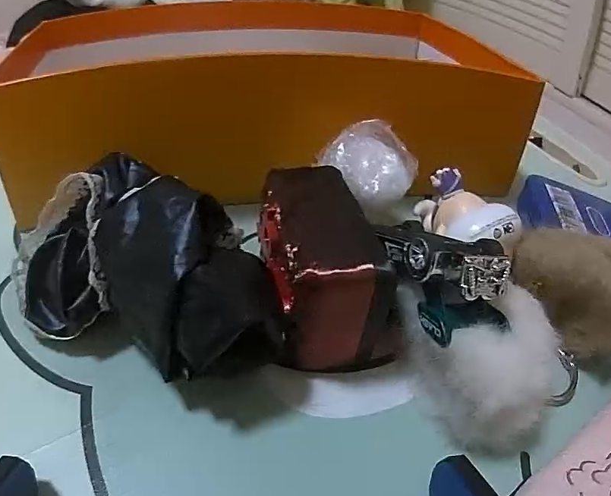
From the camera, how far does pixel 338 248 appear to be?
119 mm

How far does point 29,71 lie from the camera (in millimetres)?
192

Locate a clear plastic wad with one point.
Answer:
(366, 164)

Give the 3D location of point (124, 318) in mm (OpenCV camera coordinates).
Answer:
(-48, 18, 117)

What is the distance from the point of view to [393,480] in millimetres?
110

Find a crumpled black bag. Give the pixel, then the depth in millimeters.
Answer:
(158, 274), 107 millimeters

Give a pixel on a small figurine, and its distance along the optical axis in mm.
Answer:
[461, 214], 158 mm

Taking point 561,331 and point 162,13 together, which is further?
point 162,13

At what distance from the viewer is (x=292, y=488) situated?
0.346ft

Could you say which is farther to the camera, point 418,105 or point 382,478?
point 418,105

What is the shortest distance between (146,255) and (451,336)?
8.1cm

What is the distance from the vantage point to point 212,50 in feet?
0.874

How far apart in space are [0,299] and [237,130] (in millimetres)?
109

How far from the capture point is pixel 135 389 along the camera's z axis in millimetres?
123

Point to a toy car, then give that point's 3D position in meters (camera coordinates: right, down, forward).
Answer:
(439, 255), at (0.035, 0.001, 0.118)

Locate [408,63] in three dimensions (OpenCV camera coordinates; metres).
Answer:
(0.042, -0.073, 0.170)

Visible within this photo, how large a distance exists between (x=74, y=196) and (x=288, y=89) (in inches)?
3.31

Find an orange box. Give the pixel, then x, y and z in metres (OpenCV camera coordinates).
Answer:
(256,115), at (-0.017, -0.050, 0.168)

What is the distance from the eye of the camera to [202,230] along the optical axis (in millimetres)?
112

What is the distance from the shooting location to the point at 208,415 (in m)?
0.119

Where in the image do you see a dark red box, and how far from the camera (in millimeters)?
(332, 282), 112 millimeters

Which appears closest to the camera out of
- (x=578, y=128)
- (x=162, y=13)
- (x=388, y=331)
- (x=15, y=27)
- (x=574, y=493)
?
(x=574, y=493)

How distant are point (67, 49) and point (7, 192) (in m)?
0.126
